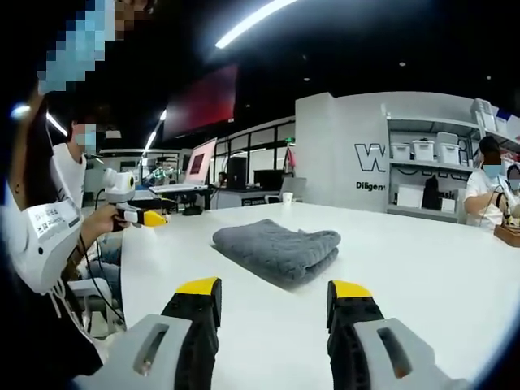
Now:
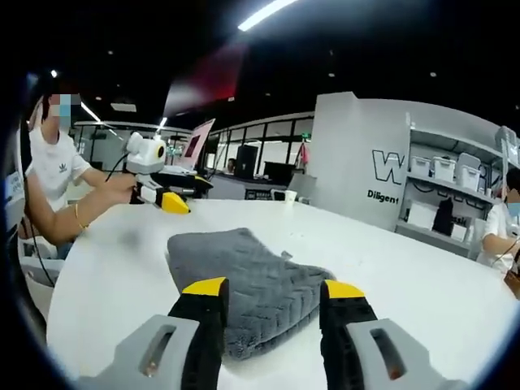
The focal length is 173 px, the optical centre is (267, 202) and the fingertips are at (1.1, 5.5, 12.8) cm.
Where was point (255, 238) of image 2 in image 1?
[276, 224]
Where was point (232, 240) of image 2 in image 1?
[261, 227]
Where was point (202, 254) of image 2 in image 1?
[245, 237]
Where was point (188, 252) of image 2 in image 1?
[235, 237]
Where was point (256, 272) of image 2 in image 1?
[286, 240]
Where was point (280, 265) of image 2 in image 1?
[300, 235]
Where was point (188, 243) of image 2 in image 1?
[231, 233]
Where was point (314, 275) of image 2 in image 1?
[326, 234]
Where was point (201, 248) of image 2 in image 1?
[242, 234]
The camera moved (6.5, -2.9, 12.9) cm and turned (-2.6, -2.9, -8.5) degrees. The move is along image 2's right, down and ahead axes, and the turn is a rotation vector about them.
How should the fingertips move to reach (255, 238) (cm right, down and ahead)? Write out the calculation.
In image 1: (276, 224)
Lens distortion: small
With the camera's turn undone = (276, 224) rotated by (2.6, 2.9, 8.5) degrees = (282, 218)
Shift in x = 282 - 255 = 27 px
Pixels from centre = 282 - 267 = 15 px
Depth = (focal length * move right - pixels from centre * move ahead) / shift = (173 * 6.5 - 15 * 12.9) / 27 = (1124.5 - 193.5) / 27 = 931 / 27 = 34.5 cm
Right of the camera = (x - centre x) * depth / focal length = (255 - 267) * 34.5 / 173 = -2.4 cm
Down from the camera = (y - centre y) * depth / focal length = (238 - 202) * 34.5 / 173 = 7.2 cm
From the fingertips = (right, down, depth) - fingertips = (-2.4, 7.2, 34.5) - (1.1, 5.5, 12.8) = (-3.5, 1.7, 21.7) cm
Is that point where the fingertips would close? no
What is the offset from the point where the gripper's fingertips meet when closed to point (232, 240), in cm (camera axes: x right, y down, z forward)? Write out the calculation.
In image 1: (261, 227)
Lens distortion: small
With the camera's turn undone = (261, 227) rotated by (2.6, 2.9, 8.5) degrees = (267, 219)
Shift in x = 267 - 232 = 35 px
Pixels from centre = 267 - 267 = 0 px
Depth = (focal length * move right - pixels from centre * move ahead) / shift = (173 * 6.5 - 0 * 12.9) / 35 = (1124.5 - 0) / 35 = 1124.5 / 35 = 32.1 cm
Right of the camera ≈ -6.7 cm
Down from the camera ≈ 7.1 cm
From the fingertips = (right, down, depth) - fingertips = (-6.7, 7.1, 32.1) - (1.1, 5.5, 12.8) = (-7.8, 1.6, 19.3) cm
Is that point where the fingertips would close? no
